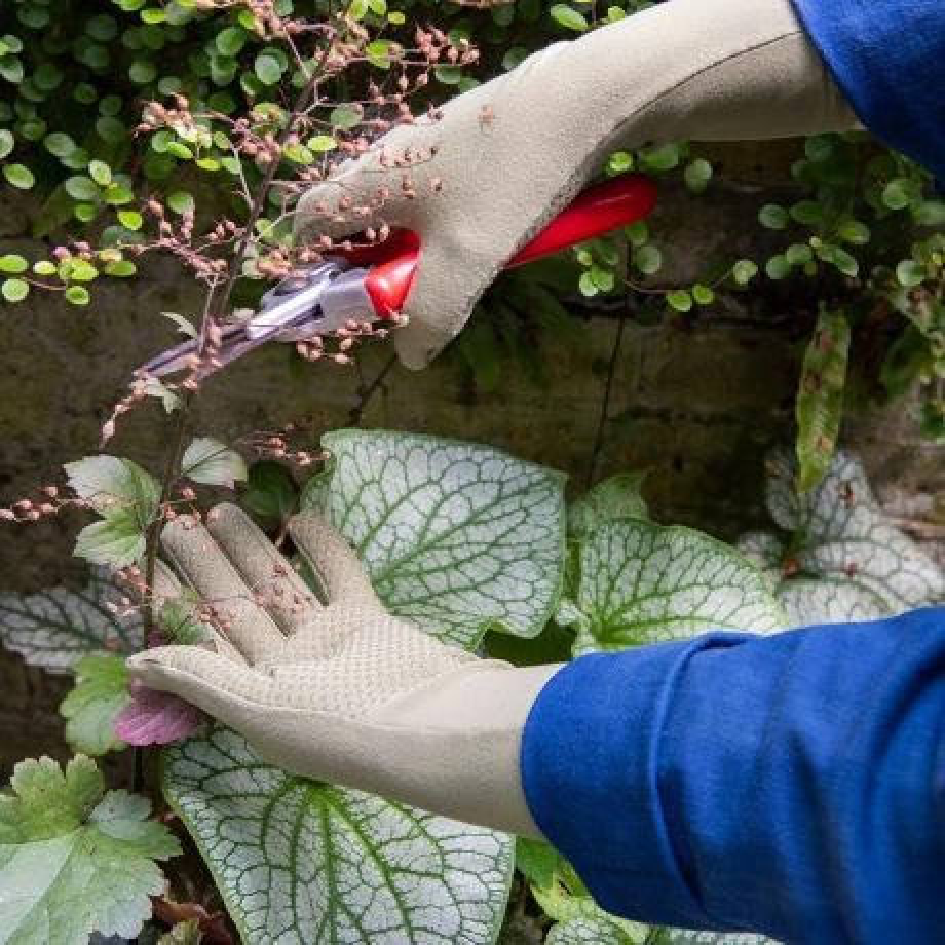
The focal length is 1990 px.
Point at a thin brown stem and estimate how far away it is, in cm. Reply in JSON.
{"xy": [609, 383], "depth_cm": 98.0}
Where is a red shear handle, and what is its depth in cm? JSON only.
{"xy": [549, 241], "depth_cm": 78.1}
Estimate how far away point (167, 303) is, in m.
0.97
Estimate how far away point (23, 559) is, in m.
1.05
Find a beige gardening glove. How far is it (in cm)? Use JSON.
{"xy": [344, 674], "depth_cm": 72.6}
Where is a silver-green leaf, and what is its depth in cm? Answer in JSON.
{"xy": [448, 531], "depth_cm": 86.7}
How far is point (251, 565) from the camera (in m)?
0.81
